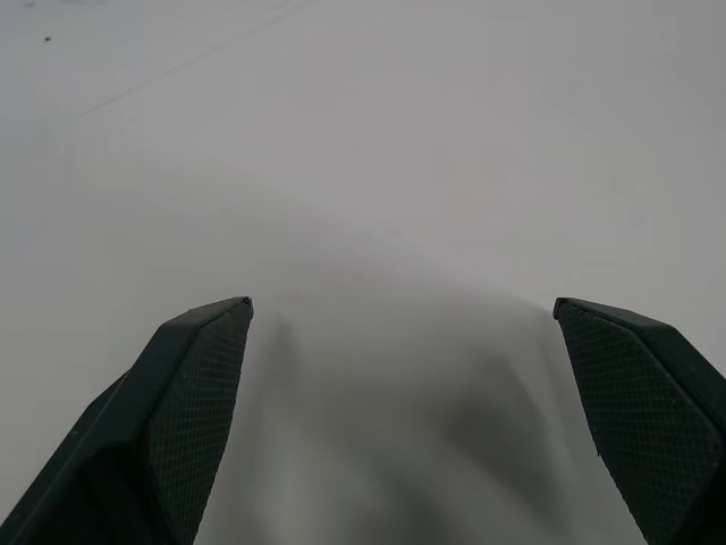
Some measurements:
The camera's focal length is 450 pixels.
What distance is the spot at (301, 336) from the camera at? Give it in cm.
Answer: 11.6
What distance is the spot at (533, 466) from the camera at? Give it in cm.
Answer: 9.4
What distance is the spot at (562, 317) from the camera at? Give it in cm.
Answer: 9.5
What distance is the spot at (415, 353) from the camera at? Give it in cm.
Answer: 10.8
